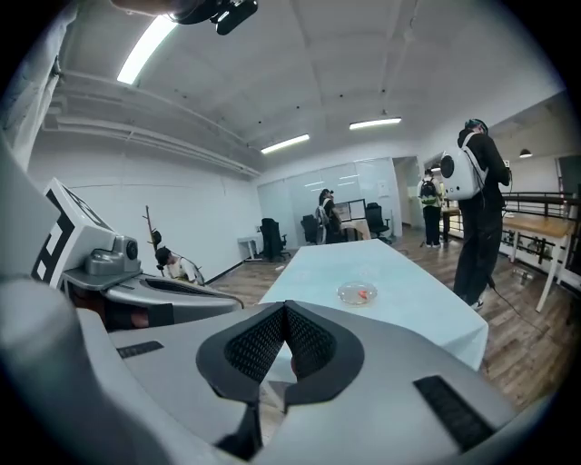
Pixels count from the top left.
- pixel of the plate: 357,293
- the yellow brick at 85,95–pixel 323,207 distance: no yellow brick visible
